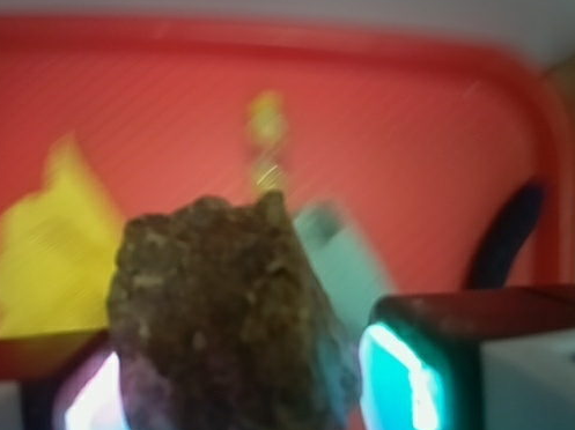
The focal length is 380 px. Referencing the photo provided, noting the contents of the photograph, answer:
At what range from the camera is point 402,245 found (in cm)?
20.8

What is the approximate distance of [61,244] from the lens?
7.28 inches

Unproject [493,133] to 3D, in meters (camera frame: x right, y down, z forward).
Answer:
(0.115, -0.046, 0.219)

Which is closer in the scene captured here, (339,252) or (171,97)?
(339,252)

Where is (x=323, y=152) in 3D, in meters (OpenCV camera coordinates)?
(0.019, -0.034, 0.207)

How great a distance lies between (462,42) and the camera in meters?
0.218

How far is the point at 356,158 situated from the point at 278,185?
45mm

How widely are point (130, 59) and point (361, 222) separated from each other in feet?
0.502

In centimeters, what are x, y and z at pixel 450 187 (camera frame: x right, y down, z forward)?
(8.9, -1.5, 21.4)

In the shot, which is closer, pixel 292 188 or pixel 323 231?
pixel 323 231

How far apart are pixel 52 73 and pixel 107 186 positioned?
0.234 feet

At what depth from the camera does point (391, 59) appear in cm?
21.1

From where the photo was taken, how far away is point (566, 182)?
0.202 m

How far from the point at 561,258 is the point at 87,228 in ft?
0.811

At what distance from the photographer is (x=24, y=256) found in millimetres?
182

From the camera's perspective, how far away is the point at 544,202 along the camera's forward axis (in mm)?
210

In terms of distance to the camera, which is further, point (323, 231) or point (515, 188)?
point (515, 188)

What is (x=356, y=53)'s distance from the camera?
206mm

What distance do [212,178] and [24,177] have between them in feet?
0.332

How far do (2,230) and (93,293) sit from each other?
6.0 centimetres

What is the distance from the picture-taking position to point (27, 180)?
18.8cm
